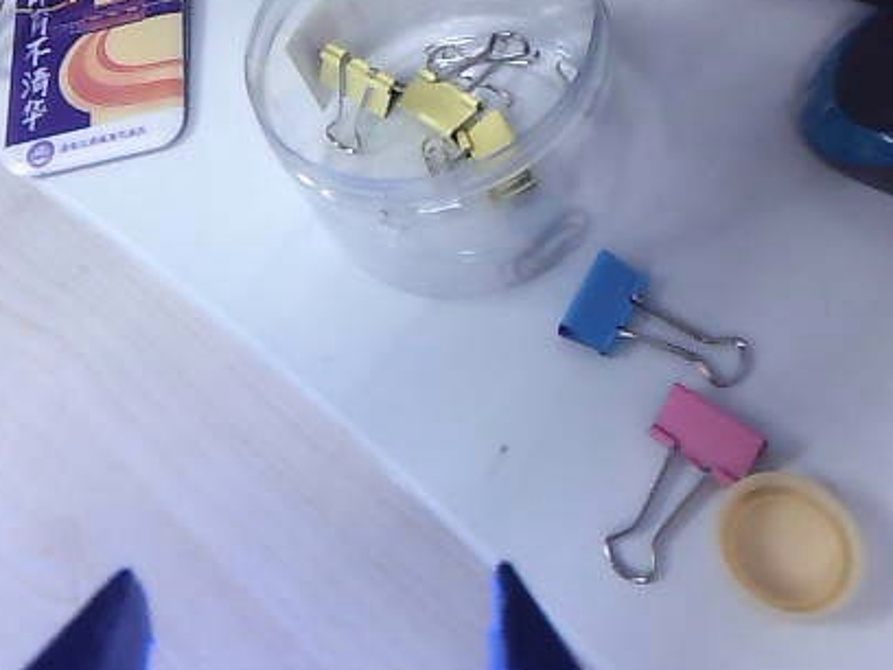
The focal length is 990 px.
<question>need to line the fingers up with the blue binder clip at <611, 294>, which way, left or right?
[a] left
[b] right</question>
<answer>b</answer>
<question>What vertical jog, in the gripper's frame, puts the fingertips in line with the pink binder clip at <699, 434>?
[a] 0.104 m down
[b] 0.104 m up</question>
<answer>a</answer>
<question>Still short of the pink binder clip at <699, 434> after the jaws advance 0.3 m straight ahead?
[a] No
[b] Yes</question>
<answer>a</answer>
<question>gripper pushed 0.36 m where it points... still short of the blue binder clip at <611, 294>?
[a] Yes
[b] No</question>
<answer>b</answer>
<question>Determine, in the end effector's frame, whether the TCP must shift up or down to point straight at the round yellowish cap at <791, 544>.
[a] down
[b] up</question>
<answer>a</answer>
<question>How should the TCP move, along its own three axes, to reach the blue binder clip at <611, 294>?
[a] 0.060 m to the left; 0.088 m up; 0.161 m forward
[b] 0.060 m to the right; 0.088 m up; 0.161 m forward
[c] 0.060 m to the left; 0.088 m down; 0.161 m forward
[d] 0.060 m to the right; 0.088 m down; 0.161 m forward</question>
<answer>d</answer>
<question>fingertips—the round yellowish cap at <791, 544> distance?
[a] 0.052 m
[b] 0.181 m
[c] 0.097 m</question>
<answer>b</answer>
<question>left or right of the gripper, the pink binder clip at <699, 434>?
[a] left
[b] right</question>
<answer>b</answer>
